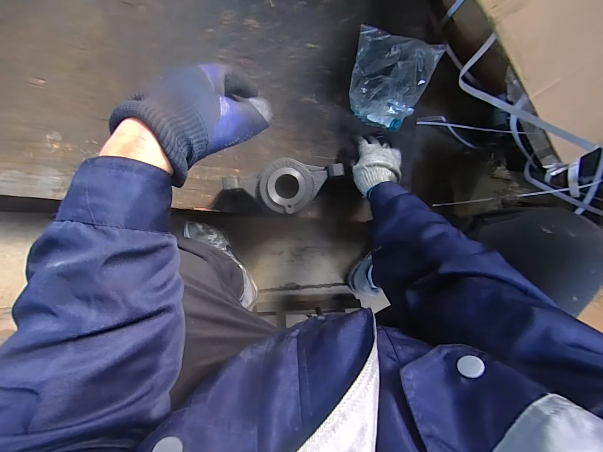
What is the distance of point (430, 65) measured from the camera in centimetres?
57.6

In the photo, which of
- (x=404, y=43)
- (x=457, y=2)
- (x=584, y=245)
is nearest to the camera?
(x=584, y=245)

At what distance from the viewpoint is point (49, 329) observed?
0.168 m

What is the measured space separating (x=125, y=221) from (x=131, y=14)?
61.7 centimetres

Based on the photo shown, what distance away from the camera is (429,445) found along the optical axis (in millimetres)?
145

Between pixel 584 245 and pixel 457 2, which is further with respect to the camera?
pixel 457 2

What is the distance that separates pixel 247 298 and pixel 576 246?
1.888 ft

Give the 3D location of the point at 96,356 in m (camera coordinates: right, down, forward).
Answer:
(-0.133, 0.085, 0.178)

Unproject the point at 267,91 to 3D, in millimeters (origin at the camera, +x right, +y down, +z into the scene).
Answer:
(-73, -289, 588)

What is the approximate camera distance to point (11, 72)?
529 millimetres

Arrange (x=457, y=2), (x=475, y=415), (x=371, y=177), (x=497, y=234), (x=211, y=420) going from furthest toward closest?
(x=457, y=2), (x=371, y=177), (x=497, y=234), (x=211, y=420), (x=475, y=415)

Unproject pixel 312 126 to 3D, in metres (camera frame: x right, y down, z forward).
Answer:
(0.024, -0.220, 0.605)

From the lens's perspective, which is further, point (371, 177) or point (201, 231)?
point (201, 231)

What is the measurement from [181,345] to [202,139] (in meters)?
0.178

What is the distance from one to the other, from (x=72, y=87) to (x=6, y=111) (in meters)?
0.127

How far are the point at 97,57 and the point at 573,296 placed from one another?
864 millimetres

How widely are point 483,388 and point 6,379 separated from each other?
284 millimetres

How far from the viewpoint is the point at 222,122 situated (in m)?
0.222

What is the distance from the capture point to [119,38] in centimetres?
56.0

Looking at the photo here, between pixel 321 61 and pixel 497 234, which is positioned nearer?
pixel 497 234

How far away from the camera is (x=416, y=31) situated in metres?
0.629

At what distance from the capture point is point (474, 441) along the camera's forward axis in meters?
0.144

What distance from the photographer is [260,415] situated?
0.185m
